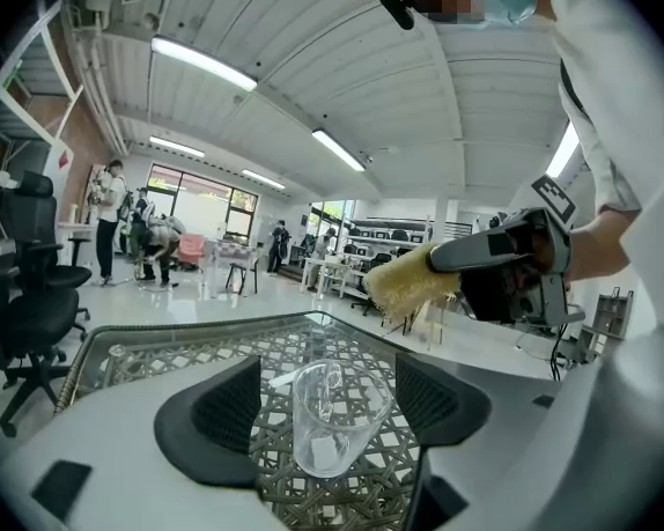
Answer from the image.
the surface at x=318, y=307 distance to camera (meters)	2.83
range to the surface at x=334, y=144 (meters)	2.24
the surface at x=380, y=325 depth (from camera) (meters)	2.49
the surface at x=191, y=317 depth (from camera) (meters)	1.49
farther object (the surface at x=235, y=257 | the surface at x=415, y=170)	surface at x=415, y=170
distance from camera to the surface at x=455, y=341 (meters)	2.32
